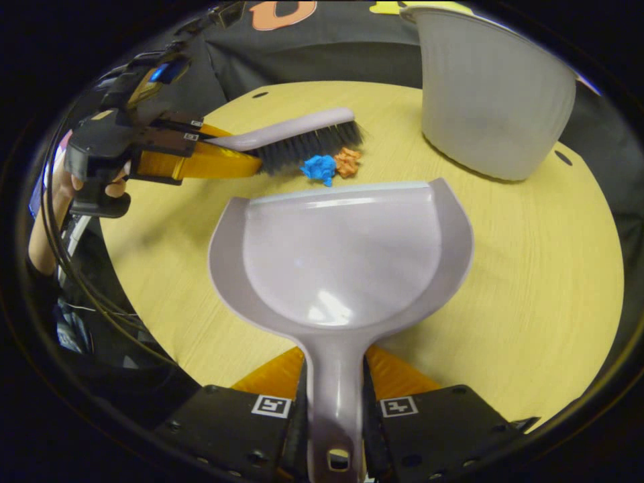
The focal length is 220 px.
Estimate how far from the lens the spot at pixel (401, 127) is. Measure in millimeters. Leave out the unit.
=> 278
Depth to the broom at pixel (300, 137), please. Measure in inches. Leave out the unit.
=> 8.3
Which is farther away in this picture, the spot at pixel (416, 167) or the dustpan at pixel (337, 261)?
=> spot at pixel (416, 167)
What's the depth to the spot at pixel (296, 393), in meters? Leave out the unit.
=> 0.074
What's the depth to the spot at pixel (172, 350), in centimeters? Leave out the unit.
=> 16.2
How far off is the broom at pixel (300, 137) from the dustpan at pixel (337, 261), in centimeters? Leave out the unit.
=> 15.5
